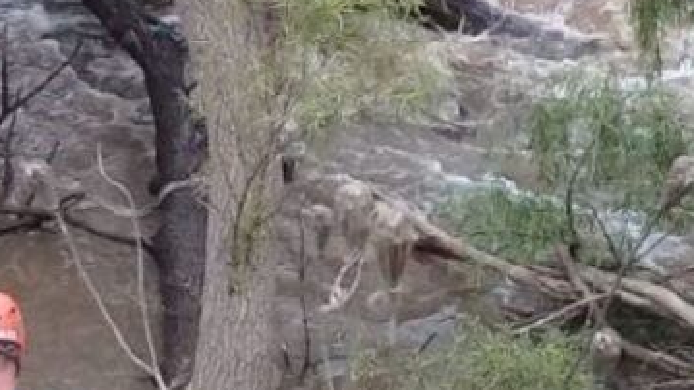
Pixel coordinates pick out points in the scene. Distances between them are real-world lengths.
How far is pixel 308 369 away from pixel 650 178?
192 cm

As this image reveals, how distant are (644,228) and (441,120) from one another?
417 centimetres

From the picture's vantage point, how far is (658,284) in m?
8.16

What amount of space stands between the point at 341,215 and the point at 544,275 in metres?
0.99

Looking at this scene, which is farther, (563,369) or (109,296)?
(109,296)

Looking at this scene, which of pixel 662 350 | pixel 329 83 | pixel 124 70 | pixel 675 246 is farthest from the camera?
pixel 124 70

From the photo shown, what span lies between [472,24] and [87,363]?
202 inches

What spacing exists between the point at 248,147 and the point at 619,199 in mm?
1987

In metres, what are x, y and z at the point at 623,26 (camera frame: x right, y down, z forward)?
(2.06, -1.26, 13.24)

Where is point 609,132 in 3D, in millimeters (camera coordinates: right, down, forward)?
(1245, -300, 8422)

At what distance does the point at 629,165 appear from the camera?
8401 millimetres

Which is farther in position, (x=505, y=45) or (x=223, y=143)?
(x=505, y=45)

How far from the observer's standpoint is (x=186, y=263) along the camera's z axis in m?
9.36

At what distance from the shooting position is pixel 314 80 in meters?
6.83

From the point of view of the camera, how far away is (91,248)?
10.3 metres

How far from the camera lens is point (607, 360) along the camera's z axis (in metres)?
8.13

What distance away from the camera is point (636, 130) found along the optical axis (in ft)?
27.6

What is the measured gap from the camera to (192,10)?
26.5 ft

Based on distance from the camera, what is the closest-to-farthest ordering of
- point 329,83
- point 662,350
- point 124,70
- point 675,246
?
point 329,83, point 662,350, point 675,246, point 124,70

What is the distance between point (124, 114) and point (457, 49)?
2.29 m

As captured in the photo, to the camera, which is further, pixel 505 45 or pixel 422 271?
pixel 505 45

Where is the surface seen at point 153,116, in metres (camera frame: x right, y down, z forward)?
(-1.19, -0.48, 11.27)

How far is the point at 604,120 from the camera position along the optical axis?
8441 mm
